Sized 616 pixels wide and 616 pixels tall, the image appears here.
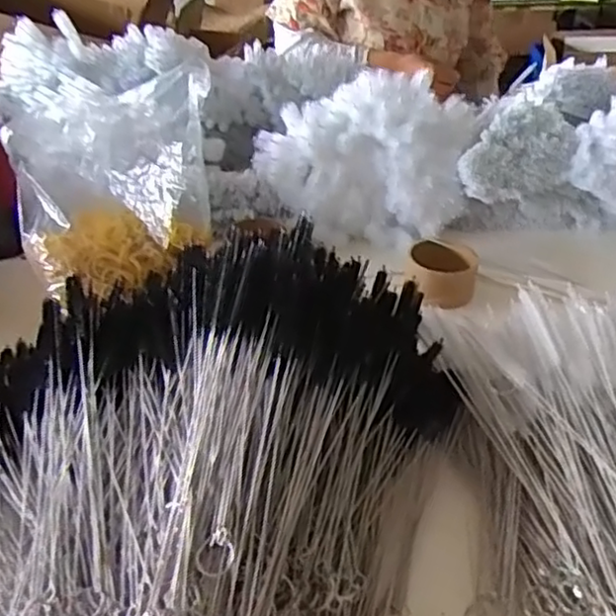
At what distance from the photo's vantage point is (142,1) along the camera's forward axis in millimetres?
1956

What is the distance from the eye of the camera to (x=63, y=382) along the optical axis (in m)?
0.554

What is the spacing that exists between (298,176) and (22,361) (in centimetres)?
39.0

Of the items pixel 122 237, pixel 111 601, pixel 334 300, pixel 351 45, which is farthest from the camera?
pixel 351 45

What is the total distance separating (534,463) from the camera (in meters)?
0.547

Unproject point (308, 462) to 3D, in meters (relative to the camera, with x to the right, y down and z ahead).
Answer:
(0.000, 0.112, 0.504)

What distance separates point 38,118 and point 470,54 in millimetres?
891

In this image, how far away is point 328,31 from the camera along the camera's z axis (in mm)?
1222

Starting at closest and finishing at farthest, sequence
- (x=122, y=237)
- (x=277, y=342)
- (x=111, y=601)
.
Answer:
1. (x=111, y=601)
2. (x=277, y=342)
3. (x=122, y=237)

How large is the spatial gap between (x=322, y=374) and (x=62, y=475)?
208 mm

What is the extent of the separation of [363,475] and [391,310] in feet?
0.472

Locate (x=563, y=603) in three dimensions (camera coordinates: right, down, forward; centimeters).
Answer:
(17.4, 20.2, 47.7)

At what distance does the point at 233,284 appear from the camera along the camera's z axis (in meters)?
0.555

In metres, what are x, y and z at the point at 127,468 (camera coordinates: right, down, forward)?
(-0.134, 0.118, 0.513)

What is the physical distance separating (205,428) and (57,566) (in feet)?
0.427

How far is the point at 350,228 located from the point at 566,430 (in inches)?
16.23

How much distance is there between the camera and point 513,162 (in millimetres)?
832

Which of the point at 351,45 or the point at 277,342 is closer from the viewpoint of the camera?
the point at 277,342

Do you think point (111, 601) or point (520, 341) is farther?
point (520, 341)

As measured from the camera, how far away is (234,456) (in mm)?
480

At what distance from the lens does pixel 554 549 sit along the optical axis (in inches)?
19.94

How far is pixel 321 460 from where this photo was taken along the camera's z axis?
0.512m
